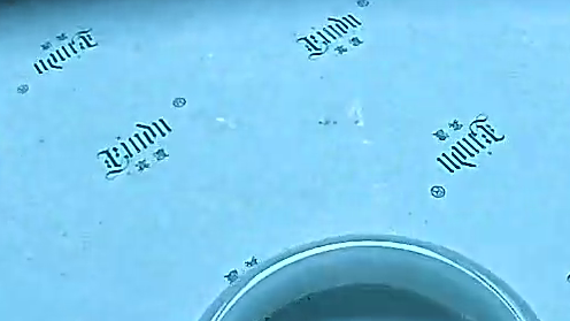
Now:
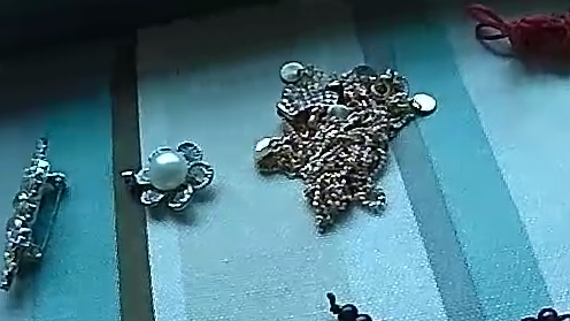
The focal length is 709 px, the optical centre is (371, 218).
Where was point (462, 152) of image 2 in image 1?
out of view
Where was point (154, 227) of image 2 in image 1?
out of view
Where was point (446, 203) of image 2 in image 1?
out of view
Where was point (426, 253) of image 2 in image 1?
out of view
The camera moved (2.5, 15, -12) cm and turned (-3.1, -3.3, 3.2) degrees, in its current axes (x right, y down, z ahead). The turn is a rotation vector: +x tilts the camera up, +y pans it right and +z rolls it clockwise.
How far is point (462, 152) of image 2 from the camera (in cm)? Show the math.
In image 1: out of view, so can't triangulate
Depth by eye ≈ 18.6 cm
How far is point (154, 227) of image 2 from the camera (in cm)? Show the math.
In image 1: out of view, so can't triangulate
Depth by eye ≈ 17.5 cm
